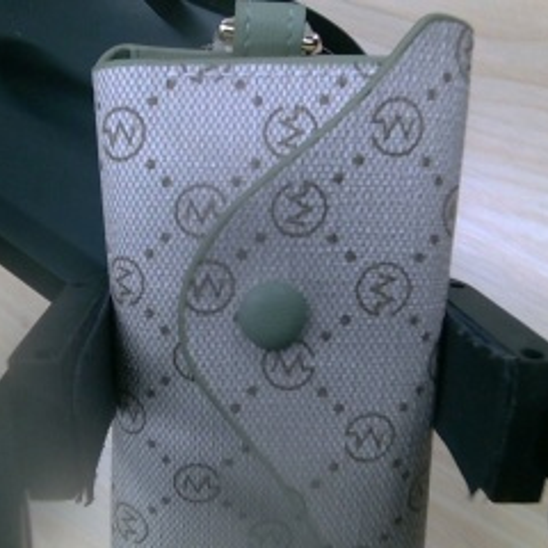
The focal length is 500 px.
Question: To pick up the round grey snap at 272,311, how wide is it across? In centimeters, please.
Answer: Around 1.0 cm across.

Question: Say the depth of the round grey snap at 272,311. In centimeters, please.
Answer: I'd say 7.2 cm.

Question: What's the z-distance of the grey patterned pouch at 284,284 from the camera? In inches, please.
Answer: About 2.8 in.

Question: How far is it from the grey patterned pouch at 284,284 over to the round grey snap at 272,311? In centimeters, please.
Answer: About 0.4 cm.

